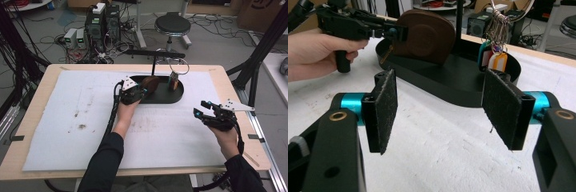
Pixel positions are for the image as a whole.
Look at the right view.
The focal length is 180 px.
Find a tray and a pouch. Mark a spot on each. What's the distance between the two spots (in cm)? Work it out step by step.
Tray: at (457, 84), depth: about 31.0 cm
Pouch: at (424, 34), depth: about 30.8 cm
Gap in the image plane: about 10.2 cm
Depth gap = 31.0 - 30.8 = 0.2 cm
Straight-line distance = sqrt(gap in the image plane^2 + depth gap^2) = sqrt(10.2^2 + 0.2^2) = 10.2 cm
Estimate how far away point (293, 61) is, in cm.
26.7
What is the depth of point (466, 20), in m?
2.40
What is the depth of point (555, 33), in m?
1.98
